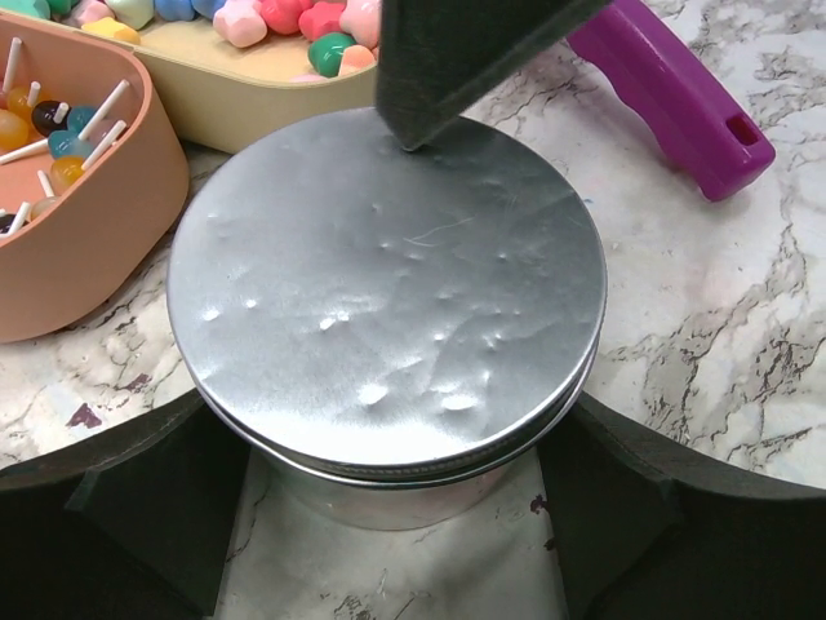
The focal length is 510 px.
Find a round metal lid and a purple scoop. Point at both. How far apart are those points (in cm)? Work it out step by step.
Round metal lid: at (385, 309), depth ≈ 8.6 cm
Purple scoop: at (704, 132), depth ≈ 18.9 cm
Gap in the image plane ≈ 13.3 cm
Depth gap = 18.9 - 8.6 = 10.3 cm
Straight-line distance = √(gap in the image plane² + depth gap²) = √(13.3² + 10.3²) = 16.8 cm
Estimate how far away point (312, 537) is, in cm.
13.0
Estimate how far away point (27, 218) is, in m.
0.169
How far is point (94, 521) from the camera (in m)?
0.072
